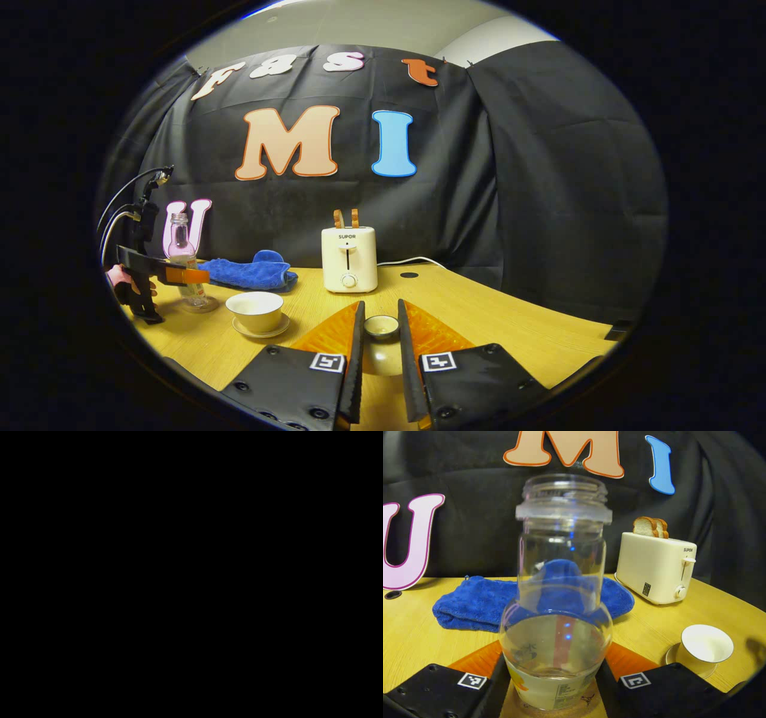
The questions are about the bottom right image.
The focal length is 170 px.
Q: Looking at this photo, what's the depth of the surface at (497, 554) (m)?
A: 0.399 m.
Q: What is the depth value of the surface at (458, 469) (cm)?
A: 25.3 cm, roughly.
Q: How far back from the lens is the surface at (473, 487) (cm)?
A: 29.5 cm from the camera.
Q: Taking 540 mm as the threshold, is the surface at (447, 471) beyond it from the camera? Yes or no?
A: no
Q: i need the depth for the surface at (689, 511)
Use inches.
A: The depth is 22.7 in.
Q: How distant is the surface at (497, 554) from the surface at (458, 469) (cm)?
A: Estimated: 28.6 cm.
